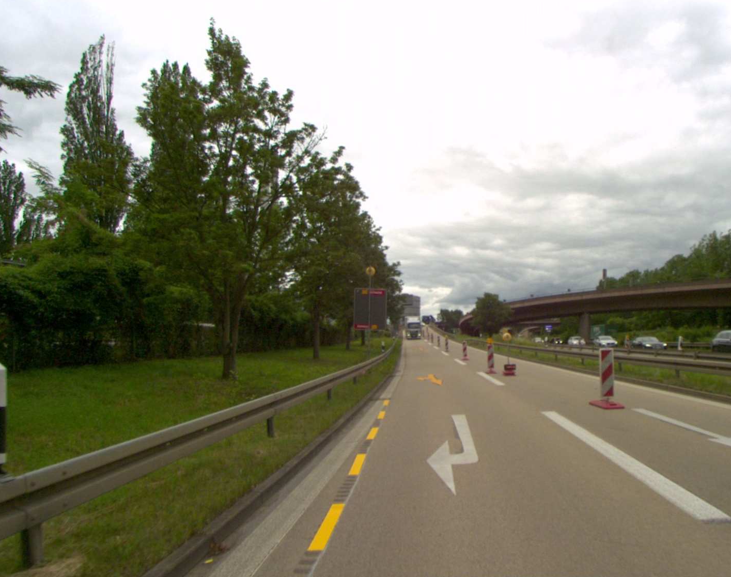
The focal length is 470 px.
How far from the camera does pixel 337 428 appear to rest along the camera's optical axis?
857 centimetres

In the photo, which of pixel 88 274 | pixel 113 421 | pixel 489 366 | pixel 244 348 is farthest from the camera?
pixel 244 348

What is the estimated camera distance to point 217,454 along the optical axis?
5.07 meters

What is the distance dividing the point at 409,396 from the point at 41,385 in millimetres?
8813

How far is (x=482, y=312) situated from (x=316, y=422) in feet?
209

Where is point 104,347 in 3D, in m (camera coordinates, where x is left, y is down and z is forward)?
(8.43, 2.09, 17.09)

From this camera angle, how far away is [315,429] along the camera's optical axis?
808 centimetres

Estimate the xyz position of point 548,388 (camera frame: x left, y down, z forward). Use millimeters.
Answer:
(-5813, 3130, 13843)

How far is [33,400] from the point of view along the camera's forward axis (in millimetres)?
9935

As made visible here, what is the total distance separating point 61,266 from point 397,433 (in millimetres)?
11844

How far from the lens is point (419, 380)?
62.2ft

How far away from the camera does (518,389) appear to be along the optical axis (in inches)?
546

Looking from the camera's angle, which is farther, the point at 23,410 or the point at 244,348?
the point at 244,348

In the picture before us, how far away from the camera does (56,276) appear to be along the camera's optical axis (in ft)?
48.0

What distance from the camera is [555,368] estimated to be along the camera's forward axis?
21.1 metres

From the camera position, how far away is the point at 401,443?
751cm

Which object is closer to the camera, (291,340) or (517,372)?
(517,372)

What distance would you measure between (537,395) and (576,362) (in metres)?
10.8

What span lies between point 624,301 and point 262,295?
61226 mm

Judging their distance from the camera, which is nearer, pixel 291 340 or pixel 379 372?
pixel 379 372

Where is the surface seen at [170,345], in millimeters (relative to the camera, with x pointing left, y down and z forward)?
(7839, 2483, 20944)

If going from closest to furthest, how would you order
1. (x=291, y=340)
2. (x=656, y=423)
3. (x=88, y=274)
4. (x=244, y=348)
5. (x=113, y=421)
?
1. (x=656, y=423)
2. (x=113, y=421)
3. (x=88, y=274)
4. (x=244, y=348)
5. (x=291, y=340)

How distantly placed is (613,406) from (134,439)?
30.0 ft
